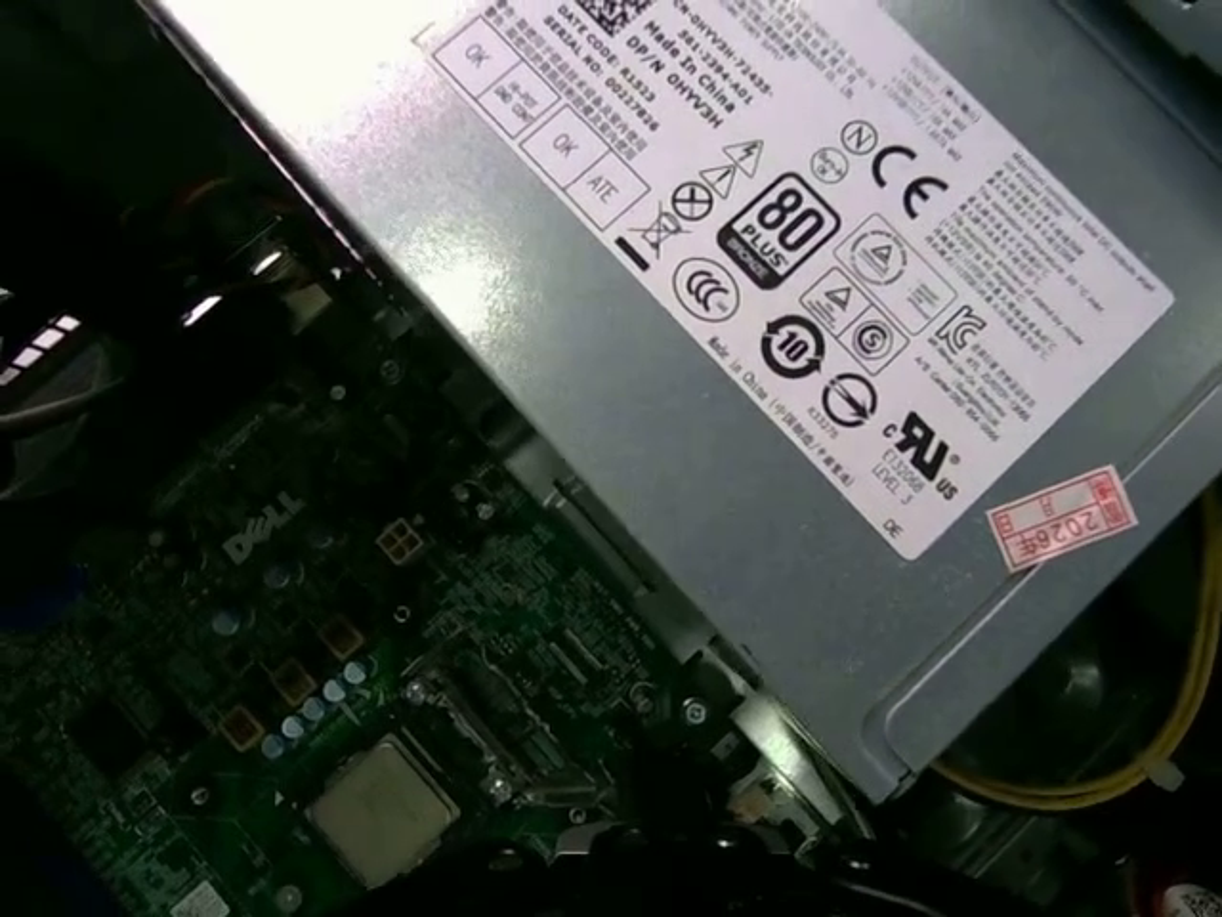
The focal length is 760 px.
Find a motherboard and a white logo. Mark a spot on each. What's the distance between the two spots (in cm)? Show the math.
Motherboard: at (346, 663), depth ≈ 21.5 cm
White logo: at (260, 526), depth ≈ 22.0 cm
Offset in the image plane ≈ 4.7 cm
Depth offset = 22.0 − 21.5 = 0.5 cm
Total distance = √(offset in the image plane² + depth offset²) = √(4.7² + 0.5²) = 4.7 cm
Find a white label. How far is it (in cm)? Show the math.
Position in the image: (902, 287)
Opposite edges: (669, 311), (925, 54)
Span in the image = √((925 − 669)² + (311 − 54)²) = 363 px
Physical span ≈ 4.2 cm
Distance = focal length × physical span ÷ span in the image = 760 × 4.2 ÷ 363 = 8.8 cm
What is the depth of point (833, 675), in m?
0.08
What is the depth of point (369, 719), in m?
0.21
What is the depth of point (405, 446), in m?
0.22
